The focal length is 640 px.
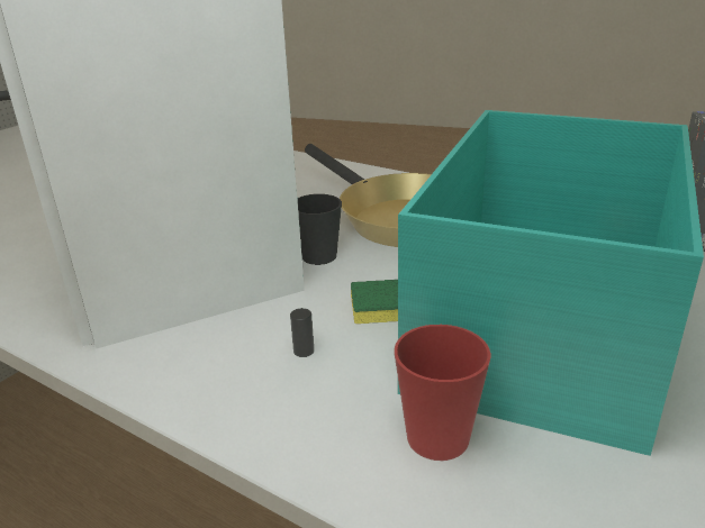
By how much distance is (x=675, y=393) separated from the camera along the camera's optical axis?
700 millimetres

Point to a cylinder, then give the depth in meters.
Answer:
[301, 333], 0.759 meters

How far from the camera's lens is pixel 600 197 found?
0.90 m

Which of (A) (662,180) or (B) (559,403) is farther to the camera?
(A) (662,180)

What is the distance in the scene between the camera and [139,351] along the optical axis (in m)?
0.80

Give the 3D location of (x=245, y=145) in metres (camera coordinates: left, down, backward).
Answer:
(0.131, -0.145, -0.783)

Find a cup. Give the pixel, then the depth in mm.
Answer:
(319, 227), 942 mm

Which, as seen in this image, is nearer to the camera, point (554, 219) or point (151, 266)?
point (151, 266)

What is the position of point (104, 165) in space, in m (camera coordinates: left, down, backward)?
(0.279, -0.110, -0.717)

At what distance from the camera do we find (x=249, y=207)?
2.693ft

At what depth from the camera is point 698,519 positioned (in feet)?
1.82

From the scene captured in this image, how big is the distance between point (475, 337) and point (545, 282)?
3.47 inches

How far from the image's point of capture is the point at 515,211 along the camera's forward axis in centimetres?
95.8

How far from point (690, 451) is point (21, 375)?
5.961 ft

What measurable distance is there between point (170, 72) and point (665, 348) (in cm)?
57.6

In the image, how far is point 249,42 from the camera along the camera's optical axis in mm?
733

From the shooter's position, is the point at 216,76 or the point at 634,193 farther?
the point at 634,193

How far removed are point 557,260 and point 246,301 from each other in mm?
456

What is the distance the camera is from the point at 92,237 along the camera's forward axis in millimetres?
745
